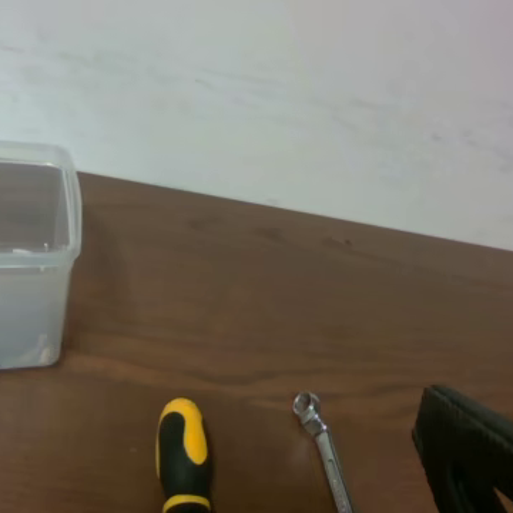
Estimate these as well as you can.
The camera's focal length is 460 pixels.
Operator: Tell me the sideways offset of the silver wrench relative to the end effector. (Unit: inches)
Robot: 3.2 in to the right
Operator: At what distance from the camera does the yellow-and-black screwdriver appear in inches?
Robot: about 9.8 in
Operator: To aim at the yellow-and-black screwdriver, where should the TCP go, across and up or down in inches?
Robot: 0.2 in to the left, 5.2 in down
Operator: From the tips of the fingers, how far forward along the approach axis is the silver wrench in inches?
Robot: about 7.3 in
